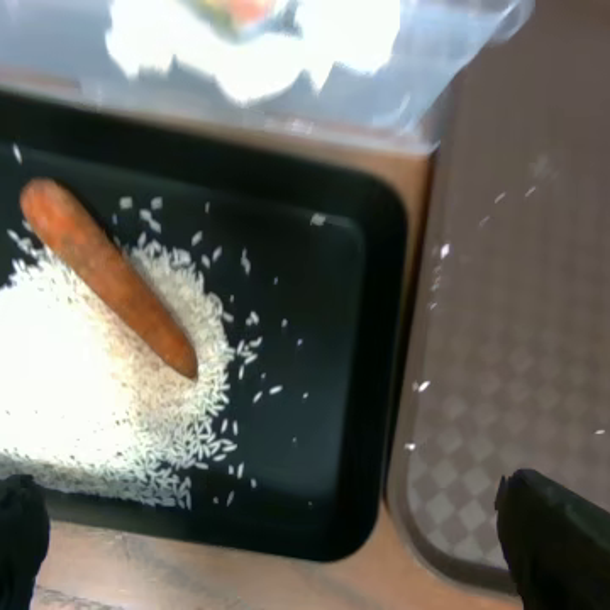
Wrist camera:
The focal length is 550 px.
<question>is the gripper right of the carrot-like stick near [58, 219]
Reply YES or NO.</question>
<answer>YES</answer>
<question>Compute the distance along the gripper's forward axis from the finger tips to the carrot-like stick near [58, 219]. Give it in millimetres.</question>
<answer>183 mm</answer>
